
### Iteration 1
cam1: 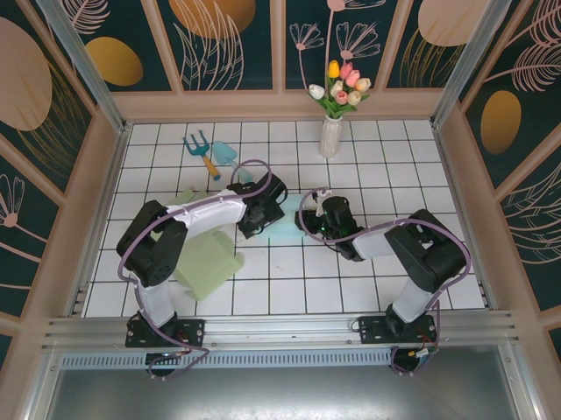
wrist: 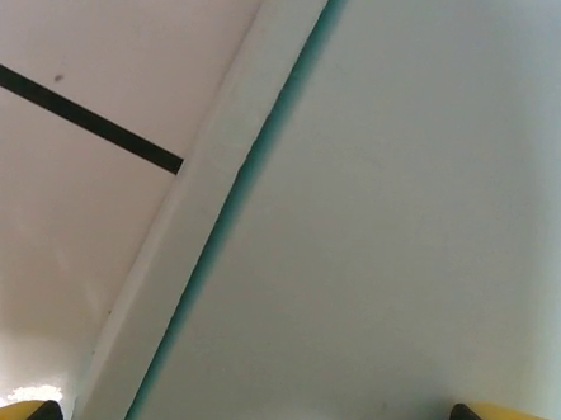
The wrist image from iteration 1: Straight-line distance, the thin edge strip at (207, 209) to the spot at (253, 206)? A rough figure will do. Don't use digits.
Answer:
One centimetre

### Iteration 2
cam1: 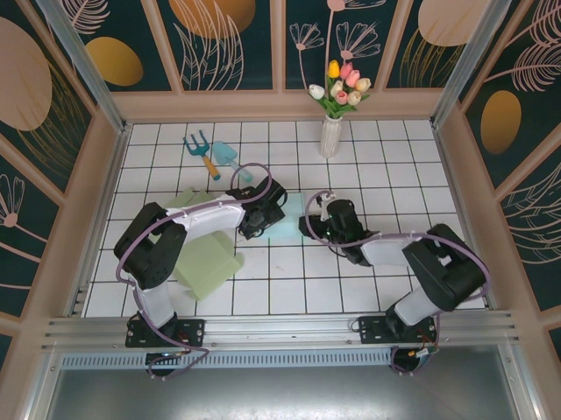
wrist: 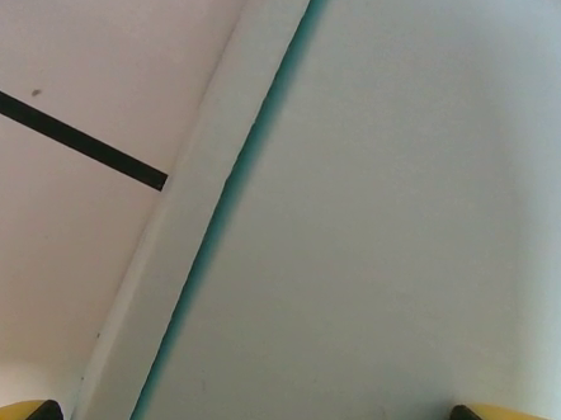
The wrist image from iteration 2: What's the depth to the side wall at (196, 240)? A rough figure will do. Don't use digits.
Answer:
Nine centimetres
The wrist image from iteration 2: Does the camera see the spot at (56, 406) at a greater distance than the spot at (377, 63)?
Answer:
No
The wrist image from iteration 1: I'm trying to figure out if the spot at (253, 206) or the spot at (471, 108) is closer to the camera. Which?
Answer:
The spot at (253, 206)
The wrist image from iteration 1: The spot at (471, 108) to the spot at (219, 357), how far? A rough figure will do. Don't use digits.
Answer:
Eight centimetres
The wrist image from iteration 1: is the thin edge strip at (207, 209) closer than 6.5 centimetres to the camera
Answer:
No
